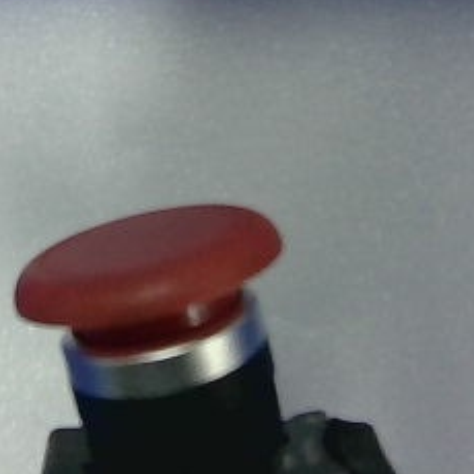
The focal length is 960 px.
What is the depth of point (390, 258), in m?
0.212
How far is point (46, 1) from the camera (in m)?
0.208
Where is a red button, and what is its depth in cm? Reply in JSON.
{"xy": [147, 281], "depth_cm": 12.5}
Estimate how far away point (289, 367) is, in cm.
21.6
